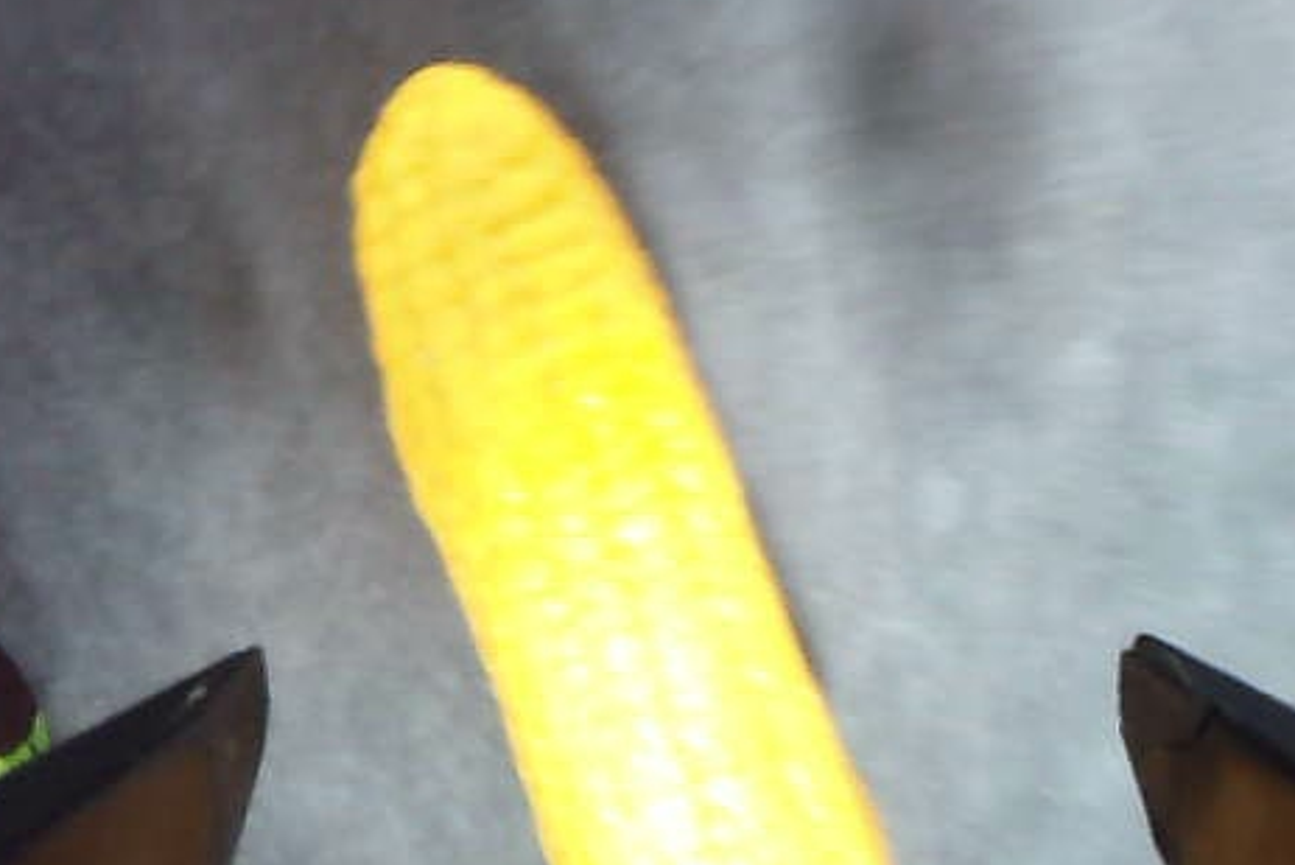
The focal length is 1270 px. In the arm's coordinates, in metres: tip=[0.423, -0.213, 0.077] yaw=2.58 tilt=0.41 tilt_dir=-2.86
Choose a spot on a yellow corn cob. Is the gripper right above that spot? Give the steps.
Yellow corn cob: pixel (711, 832)
Going straight down, the gripper lands at: (646, 639)
Error right in the picture ≈ 0.008 m
Error up in the picture ≈ -0.024 m
Picture right, in the arm's axes = (cos(yaw), sin(yaw)) = (cos(2.58), sin(2.58)) = (-0.846, 0.533)
Picture up, in the arm's axes = (-sin(yaw), cos(yaw)) = (-0.533, -0.846)
Move = error right * picture right + error up * picture up = 0.008 * (-0.846, 0.533) + (-0.024) * (-0.533, -0.846) = (0.006, 0.025) m
Goal = tip + move = (0.423, -0.213) + (0.006, 0.025) = (0.429, -0.188) m
Distance to move = sqrt(0.006^2 + 0.025^2) = 0.026 m
Lined up (within 0.02 m)? 0.026 >= 0.02, so no
